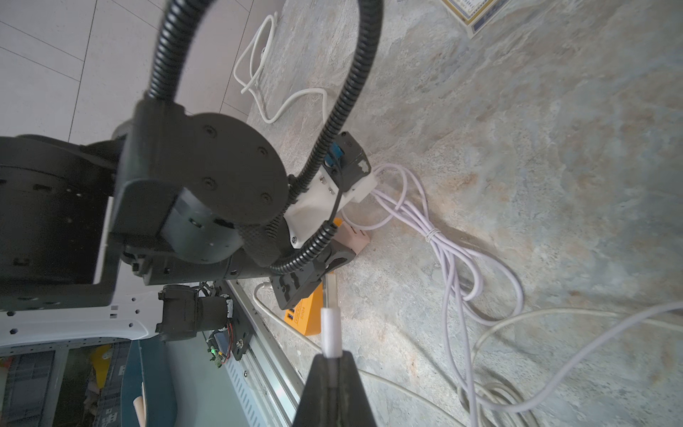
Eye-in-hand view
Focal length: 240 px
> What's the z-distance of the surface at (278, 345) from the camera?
41.0 centimeters
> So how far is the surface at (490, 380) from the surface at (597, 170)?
17.7 centimeters
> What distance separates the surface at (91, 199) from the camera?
14.3 centimeters
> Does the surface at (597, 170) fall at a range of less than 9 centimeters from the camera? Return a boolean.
false
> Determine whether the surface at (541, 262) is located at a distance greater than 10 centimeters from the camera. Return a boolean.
true
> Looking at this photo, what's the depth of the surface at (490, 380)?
20.5 centimeters
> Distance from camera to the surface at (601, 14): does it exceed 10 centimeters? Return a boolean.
true
